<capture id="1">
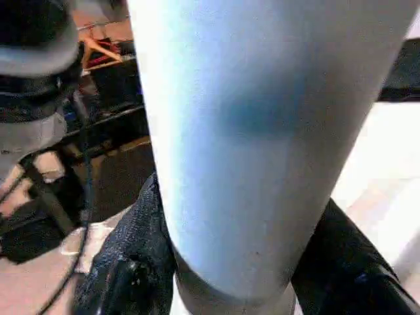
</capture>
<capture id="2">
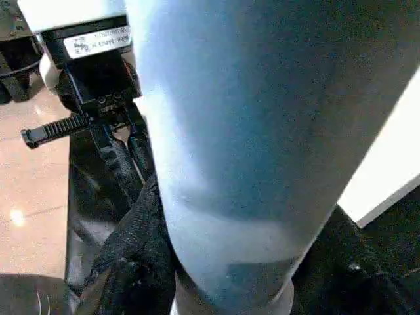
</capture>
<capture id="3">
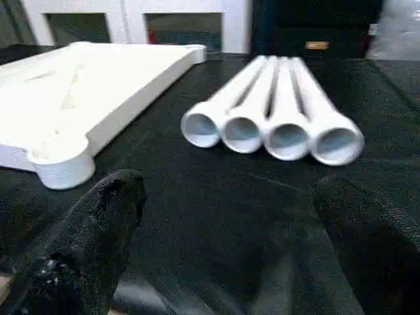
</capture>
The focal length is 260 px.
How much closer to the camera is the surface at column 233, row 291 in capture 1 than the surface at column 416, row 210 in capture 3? 6.7 inches.
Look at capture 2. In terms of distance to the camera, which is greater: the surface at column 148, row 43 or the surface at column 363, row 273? The surface at column 363, row 273.
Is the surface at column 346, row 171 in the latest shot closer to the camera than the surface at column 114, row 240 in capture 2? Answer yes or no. No.
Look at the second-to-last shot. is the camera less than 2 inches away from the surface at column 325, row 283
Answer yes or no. No.
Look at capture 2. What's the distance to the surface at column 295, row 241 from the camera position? Around 2.5 inches.
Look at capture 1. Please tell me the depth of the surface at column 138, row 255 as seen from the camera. Around 2.5 inches.
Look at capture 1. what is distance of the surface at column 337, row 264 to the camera Around 2.6 inches.
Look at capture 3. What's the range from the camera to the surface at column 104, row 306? Around 2.8 inches.
